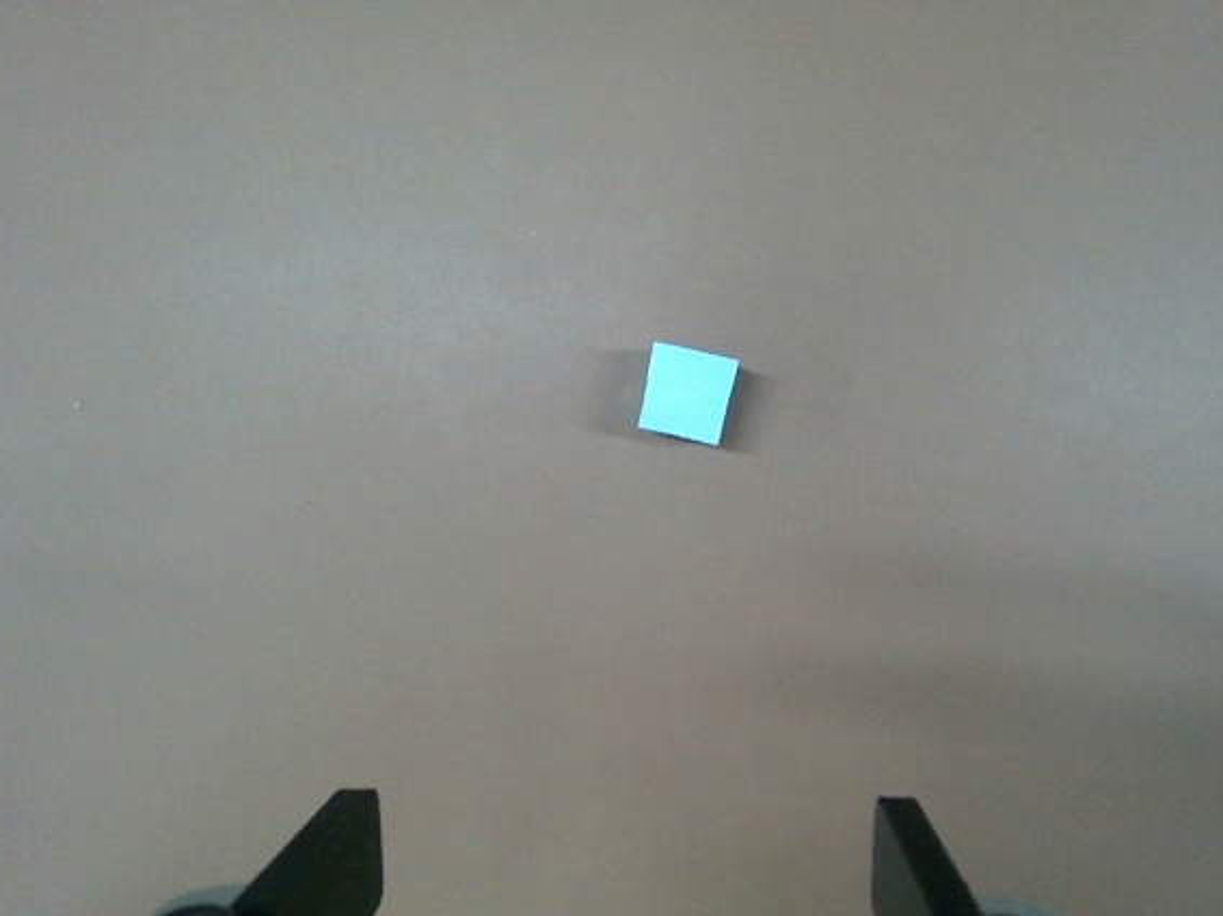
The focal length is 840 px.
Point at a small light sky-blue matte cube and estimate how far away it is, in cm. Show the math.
Position in the image: (690, 383)
Edges: (677, 435), (697, 351)
Size in pixels = √((697 − 677)² + (435 − 351)²) = 86 px
Real size ≈ 5.8 cm
Distance = focal length × real size / size in pixels = 840 × 5.8 / 86 = 56.7 cm
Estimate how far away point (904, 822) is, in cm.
13.8
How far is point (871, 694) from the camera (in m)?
0.660
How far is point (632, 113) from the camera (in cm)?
61.4
